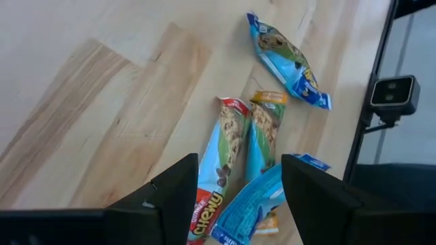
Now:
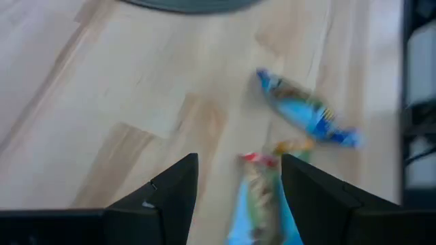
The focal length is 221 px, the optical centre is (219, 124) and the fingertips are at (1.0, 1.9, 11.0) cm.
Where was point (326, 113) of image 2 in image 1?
[306, 72]
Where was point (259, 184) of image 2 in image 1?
[231, 128]
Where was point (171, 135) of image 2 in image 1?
[148, 64]
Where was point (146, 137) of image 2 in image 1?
[120, 61]
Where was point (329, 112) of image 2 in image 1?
[309, 72]
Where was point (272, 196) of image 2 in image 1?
[241, 141]
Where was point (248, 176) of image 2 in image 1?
[223, 119]
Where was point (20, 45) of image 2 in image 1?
out of view
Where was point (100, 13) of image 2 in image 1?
out of view
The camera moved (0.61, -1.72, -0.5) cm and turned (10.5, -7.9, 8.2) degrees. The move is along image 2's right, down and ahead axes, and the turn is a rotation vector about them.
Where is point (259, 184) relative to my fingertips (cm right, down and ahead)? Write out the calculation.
Match in image 1: (231, 128)
Lens distortion: small
Corrected for the turn = (231, 128) rotated by (-10.5, 7.9, -8.2) degrees = (266, 165)
Parallax in y = 165 - 184 = -19 px
Pixels from centre = 165 - 124 = 41 px
Depth = (focal length * move down - pixels from centre * move ahead) / parallax = (221 * (-1.72) - 41 * (-0.5)) / (-19) = (-380.12 - (-20.5)) / (-19) = -359.62 / (-19) = 18.9 cm
Right of the camera = (x - centre x) * depth / focal length = (259 - 219) * 18.9 / 221 = 3.4 cm
Down from the camera = (y - centre y) * depth / focal length = (184 - 124) * 18.9 / 221 = 5.1 cm
Offset = (right, down, depth) - fingertips = (3.4, 5.1, 18.9) - (1.0, 1.9, 11.0) = (2.4, 3.2, 7.9) cm
Would the fingertips close on that exact spot? no
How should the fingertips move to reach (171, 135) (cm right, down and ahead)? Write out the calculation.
Match in image 1: (148, 64)
Lens distortion: small
Corrected for the turn = (148, 64) rotated by (-10.5, 7.9, -8.2) degrees = (177, 115)
Parallax in y = 115 - 135 = -20 px
Pixels from centre = 115 - 124 = -9 px
Depth = (focal length * move down - pixels from centre * move ahead) / parallax = (221 * (-1.72) - (-9) * (-0.5)) / (-20) = (-380.12 - 4.5) / (-20) = -384.62 / (-20) = 19.2 cm
Right of the camera = (x - centre x) * depth / focal length = (171 - 219) * 19.2 / 221 = -4.2 cm
Down from the camera = (y - centre y) * depth / focal length = (135 - 124) * 19.2 / 221 = 1.0 cm
Offset = (right, down, depth) - fingertips = (-4.2, 1.0, 19.2) - (1.0, 1.9, 11.0) = (-5.2, -0.9, 8.2) cm
Would the fingertips close on that exact spot? no
